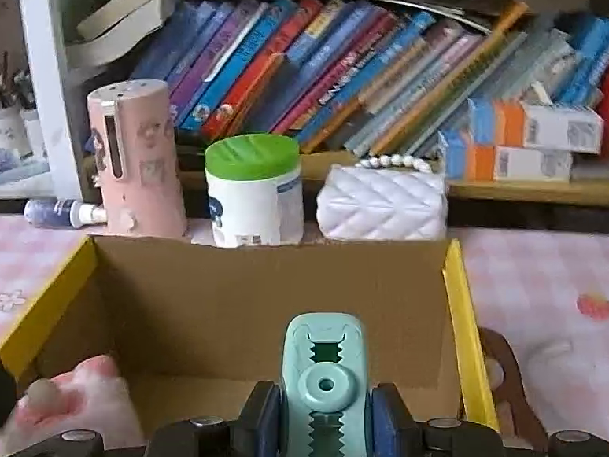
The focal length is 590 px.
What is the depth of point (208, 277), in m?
0.37
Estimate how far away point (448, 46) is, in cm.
61.5
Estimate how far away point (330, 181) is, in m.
0.58
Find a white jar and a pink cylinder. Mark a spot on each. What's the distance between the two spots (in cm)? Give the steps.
White jar: at (252, 173), depth ≈ 52.7 cm
Pink cylinder: at (134, 141), depth ≈ 53.6 cm
Gap in the image plane ≈ 12.1 cm
Depth gap = 53.6 − 52.7 = 0.9 cm
Straight-line distance = √(gap in the image plane² + depth gap²) = √(12.1² + 0.9²) = 12.1 cm
